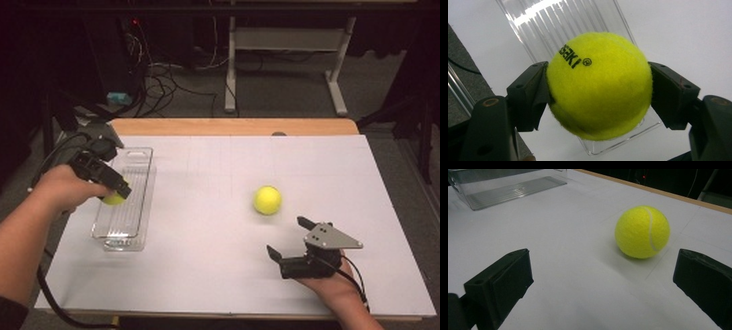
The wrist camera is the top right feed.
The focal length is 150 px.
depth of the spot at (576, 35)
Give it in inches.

8.3 in, roughly.

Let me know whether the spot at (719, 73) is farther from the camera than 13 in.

nope

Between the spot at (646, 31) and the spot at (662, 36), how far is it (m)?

Looks like 0.026 m.

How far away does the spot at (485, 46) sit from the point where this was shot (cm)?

It's 20.8 cm away.

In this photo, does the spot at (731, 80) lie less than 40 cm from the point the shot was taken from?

yep

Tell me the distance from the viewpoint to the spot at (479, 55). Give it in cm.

About 21.0 cm.

